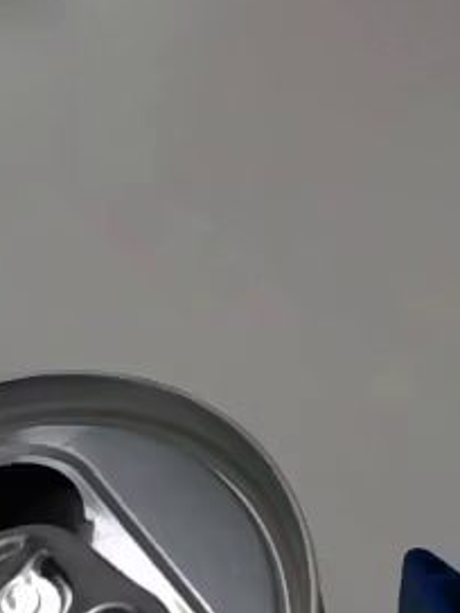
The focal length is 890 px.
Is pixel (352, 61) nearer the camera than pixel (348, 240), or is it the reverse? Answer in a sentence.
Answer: Pixel (348, 240) is nearer the lens.
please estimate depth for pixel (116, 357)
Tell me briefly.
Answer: Depth: 0.244 metres.
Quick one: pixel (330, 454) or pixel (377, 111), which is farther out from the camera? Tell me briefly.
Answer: Pixel (377, 111), I'd say.
